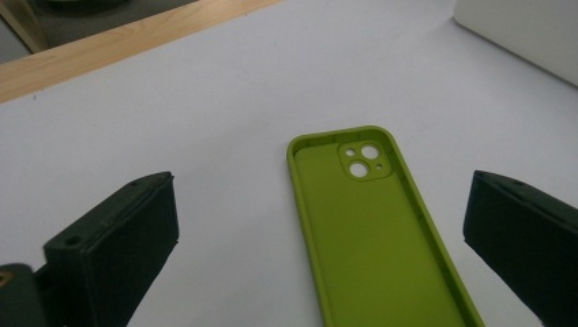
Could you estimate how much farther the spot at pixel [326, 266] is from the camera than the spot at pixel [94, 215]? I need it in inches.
4.0in.
